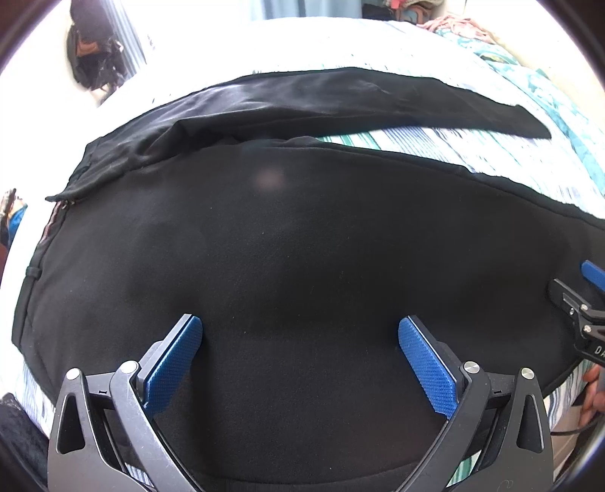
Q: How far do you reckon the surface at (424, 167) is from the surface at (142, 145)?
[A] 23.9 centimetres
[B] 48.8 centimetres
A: A
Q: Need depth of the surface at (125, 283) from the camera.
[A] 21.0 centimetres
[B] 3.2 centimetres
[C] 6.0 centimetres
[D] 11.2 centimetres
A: D
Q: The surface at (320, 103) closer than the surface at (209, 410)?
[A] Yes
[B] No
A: B
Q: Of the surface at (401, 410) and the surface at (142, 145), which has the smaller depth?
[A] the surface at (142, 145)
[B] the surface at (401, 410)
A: B
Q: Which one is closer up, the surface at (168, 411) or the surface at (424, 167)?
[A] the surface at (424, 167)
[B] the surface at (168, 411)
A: B
